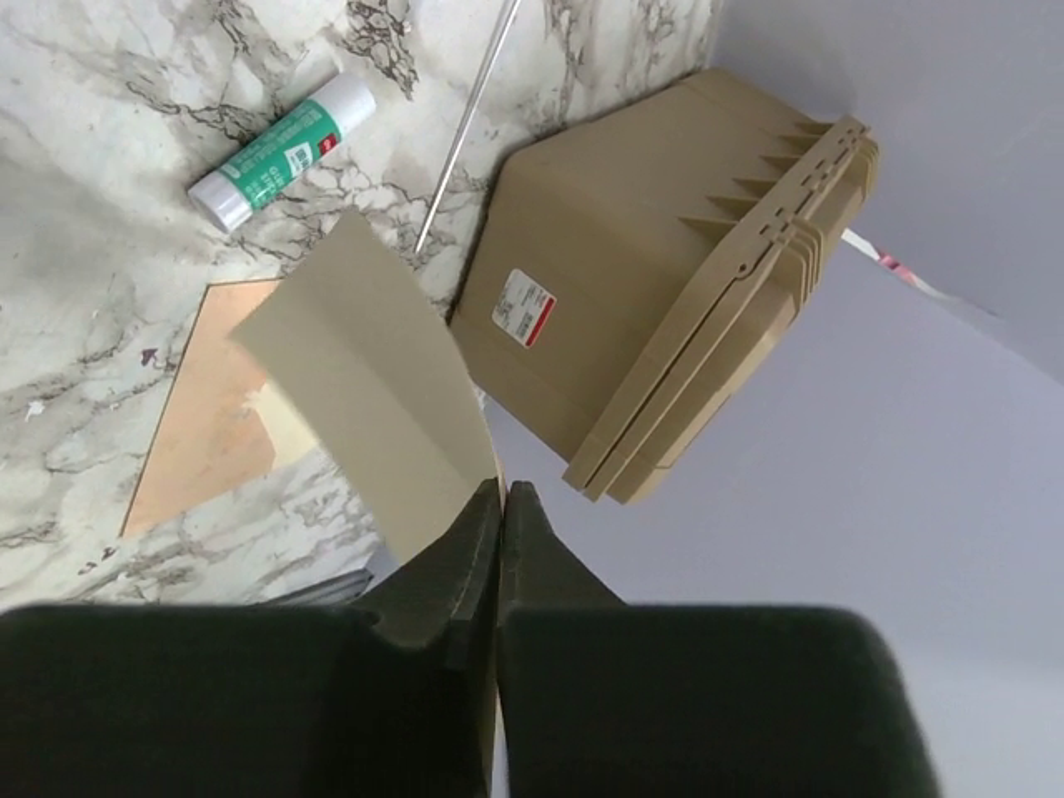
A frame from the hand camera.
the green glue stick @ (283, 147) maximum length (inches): 3.2
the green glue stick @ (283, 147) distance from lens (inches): 9.7
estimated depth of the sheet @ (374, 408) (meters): 0.181
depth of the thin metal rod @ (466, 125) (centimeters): 37.3
